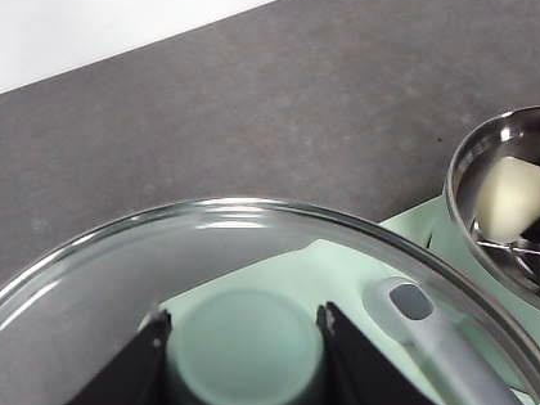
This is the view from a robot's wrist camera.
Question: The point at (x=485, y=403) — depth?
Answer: I'd say 0.164 metres.

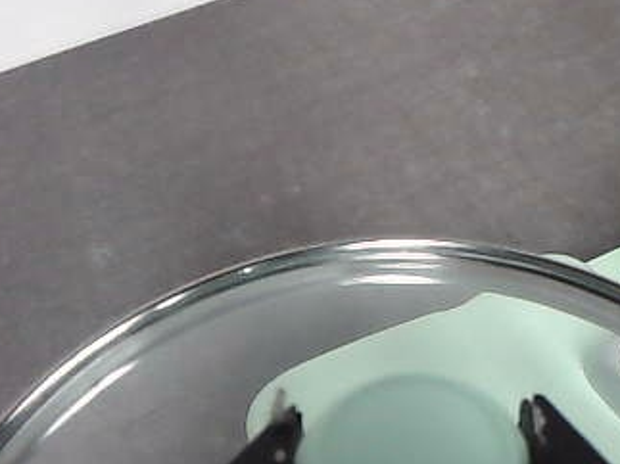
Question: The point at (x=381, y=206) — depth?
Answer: I'd say 0.521 metres.

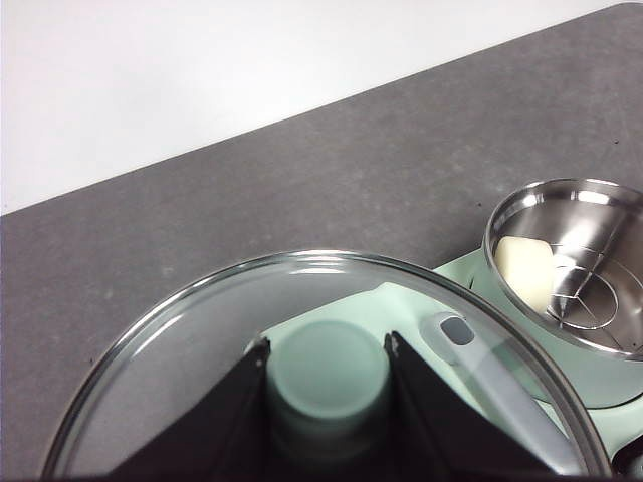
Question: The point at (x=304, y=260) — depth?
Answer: I'd say 0.190 metres.

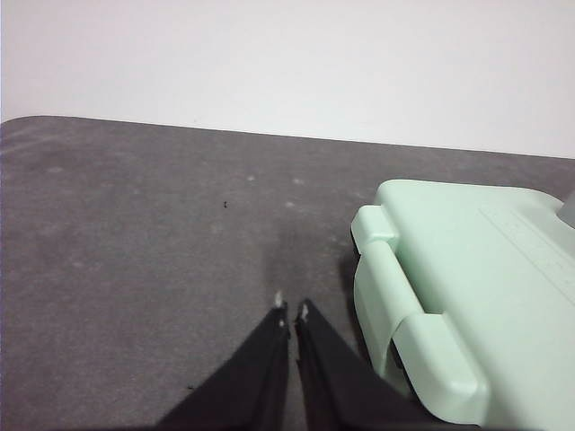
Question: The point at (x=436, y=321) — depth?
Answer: I'd say 0.213 metres.

